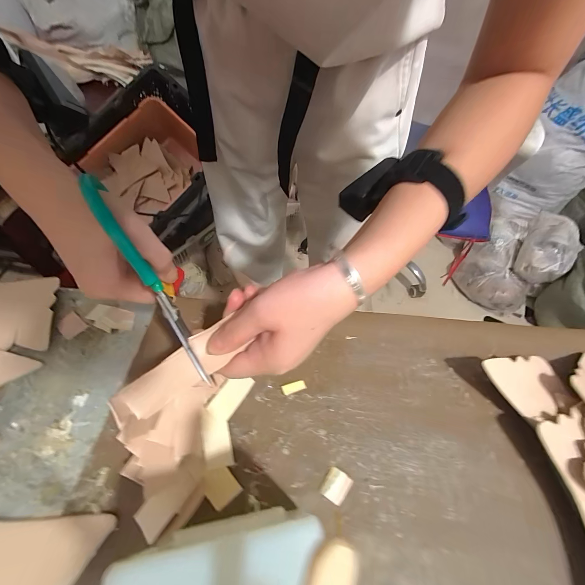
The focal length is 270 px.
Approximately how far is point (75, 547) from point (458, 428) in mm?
329

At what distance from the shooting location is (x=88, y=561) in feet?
0.63

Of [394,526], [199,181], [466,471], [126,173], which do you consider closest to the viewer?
[394,526]

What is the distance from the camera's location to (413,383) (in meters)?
0.28

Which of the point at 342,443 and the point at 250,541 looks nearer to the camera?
the point at 250,541

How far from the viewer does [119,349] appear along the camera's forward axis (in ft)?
0.94

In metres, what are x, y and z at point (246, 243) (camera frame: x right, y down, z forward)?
(-0.120, -0.127, 0.705)

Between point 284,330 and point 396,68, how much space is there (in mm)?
422

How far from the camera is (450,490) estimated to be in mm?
233

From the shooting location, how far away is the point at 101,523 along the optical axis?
0.20 metres

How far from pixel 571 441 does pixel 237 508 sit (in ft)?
0.96

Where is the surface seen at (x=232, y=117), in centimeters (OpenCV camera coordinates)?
(-9.4, -27.4, 42.5)

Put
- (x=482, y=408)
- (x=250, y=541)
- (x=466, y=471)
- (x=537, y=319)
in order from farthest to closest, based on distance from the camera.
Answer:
1. (x=537, y=319)
2. (x=482, y=408)
3. (x=466, y=471)
4. (x=250, y=541)

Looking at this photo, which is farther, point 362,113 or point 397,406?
point 362,113

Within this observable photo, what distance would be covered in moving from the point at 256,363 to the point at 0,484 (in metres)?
0.23

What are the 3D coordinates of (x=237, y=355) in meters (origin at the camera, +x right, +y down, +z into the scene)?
(-0.043, 0.049, 0.211)

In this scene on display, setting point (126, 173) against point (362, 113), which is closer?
point (362, 113)

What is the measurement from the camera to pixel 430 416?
268 mm

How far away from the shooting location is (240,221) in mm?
630

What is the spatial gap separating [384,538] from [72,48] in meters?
1.95

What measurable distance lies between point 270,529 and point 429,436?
19.3 centimetres

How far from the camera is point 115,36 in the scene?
1.27m

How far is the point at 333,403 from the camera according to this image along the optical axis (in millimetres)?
270
